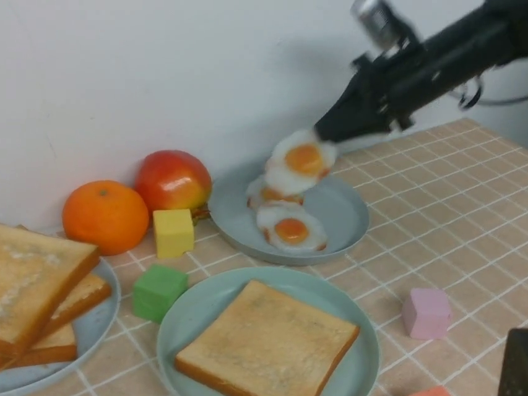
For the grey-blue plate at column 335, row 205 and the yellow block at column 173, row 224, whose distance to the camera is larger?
The more distant is the grey-blue plate.

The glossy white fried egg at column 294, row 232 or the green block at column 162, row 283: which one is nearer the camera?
The green block is closer.

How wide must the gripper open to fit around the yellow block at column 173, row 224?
Something like 3.8 centimetres.

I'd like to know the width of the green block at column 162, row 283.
About 5.2 centimetres.

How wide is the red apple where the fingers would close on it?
I'd put it at 7.7 centimetres.

